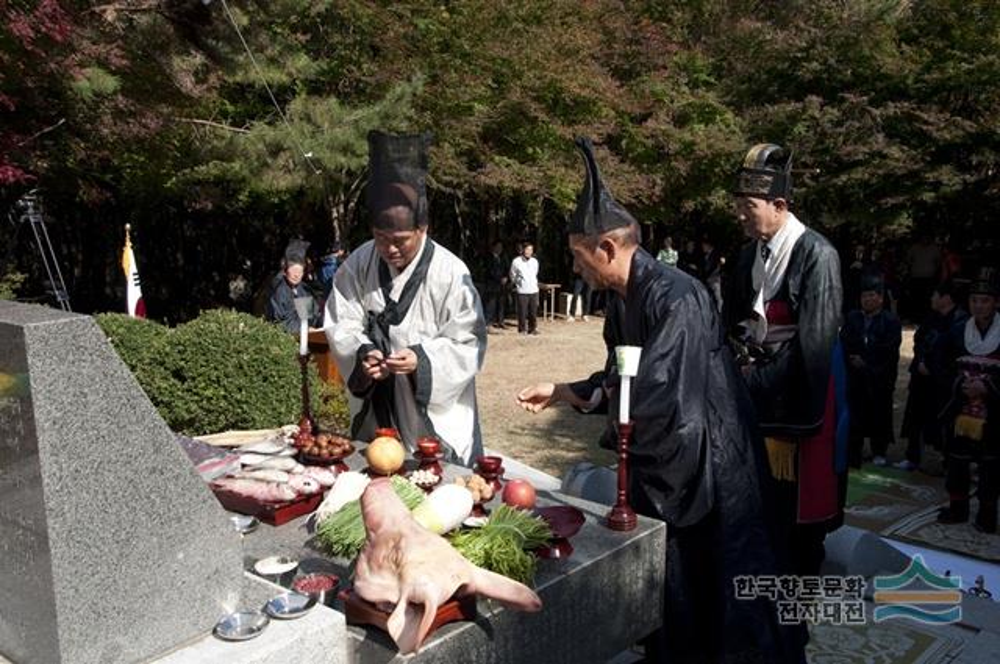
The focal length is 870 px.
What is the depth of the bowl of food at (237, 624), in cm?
230.3
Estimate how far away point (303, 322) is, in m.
3.94
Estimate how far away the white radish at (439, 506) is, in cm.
277.9
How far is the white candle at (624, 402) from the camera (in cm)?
294.3
